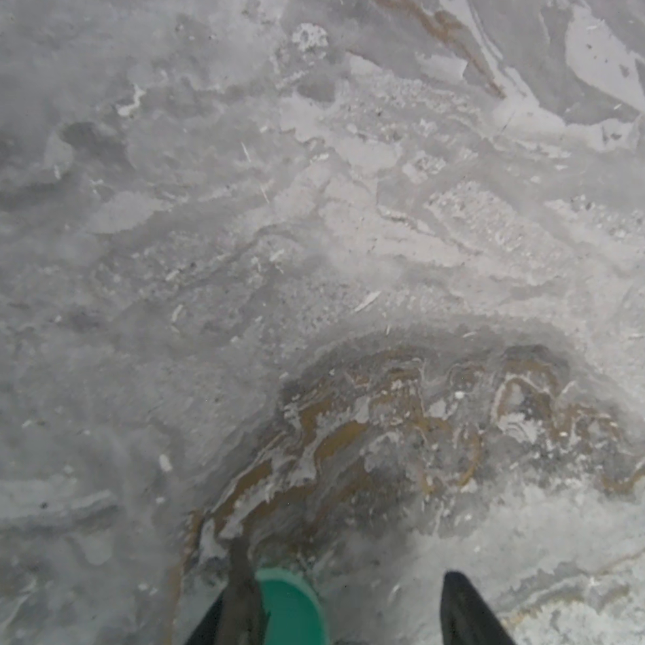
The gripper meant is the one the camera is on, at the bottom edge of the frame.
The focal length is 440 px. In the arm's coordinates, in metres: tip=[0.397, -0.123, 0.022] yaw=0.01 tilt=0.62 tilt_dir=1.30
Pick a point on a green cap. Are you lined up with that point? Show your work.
Green cap: at (293, 642)
Spot straight below the gripper: (342, 577)
Gap right in the picture ≈ -0.012 m
Gap up in the picture ≈ -0.010 m
Picture right, in the arm's axes = (cos(yaw), sin(yaw)) = (cos(0.01), sin(0.01)) = (1.000, 0.010)
Picture up, in the arm's axes = (-sin(yaw), cos(yaw)) = (-0.010, 1.000)
Move = gap right · picture right + gap up · picture up = -0.012 · (1.000, 0.010) + (-0.010) · (-0.010, 1.000) = (-0.012, -0.010) m
Target = tip + move = (0.397, -0.123) + (-0.012, -0.010) = (0.385, -0.133) m
Length of the move = √((-0.012)² + (-0.010)²) = 0.016 m
Lined up (within 0.02 m)? 0.016 < 0.02, so yes
